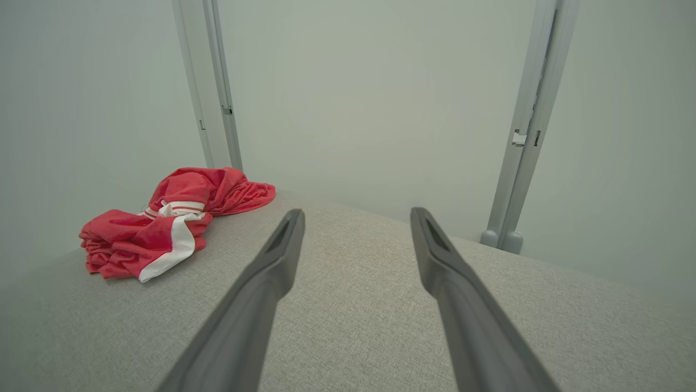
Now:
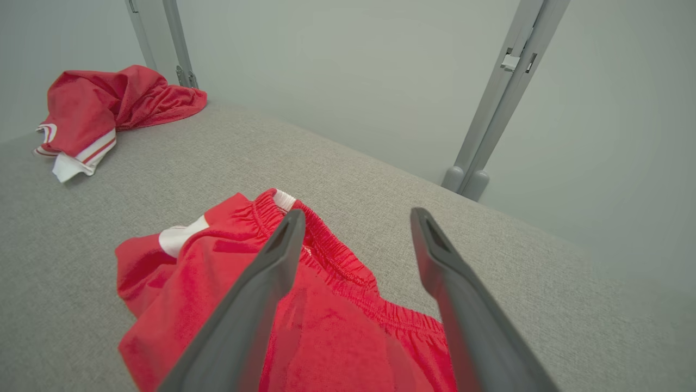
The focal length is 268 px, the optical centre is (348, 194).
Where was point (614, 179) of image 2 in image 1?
[640, 225]
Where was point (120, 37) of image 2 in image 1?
[190, 148]
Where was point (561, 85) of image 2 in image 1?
[568, 152]
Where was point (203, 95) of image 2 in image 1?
[272, 188]
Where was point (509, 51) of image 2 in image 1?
[516, 131]
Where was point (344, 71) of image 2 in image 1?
[377, 159]
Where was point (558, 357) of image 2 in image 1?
[635, 371]
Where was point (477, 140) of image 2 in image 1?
[504, 204]
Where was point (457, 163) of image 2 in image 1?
[489, 227]
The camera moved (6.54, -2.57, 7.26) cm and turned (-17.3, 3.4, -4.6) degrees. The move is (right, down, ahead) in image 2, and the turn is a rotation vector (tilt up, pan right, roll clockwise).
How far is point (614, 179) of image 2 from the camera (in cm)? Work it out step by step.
In image 1: (640, 225)
Lens distortion: too large to triangulate
Depth by eye ≈ 48.8 cm
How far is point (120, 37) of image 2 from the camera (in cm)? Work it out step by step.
In image 1: (190, 148)
Lens distortion: too large to triangulate
Depth by eye ≈ 72.2 cm
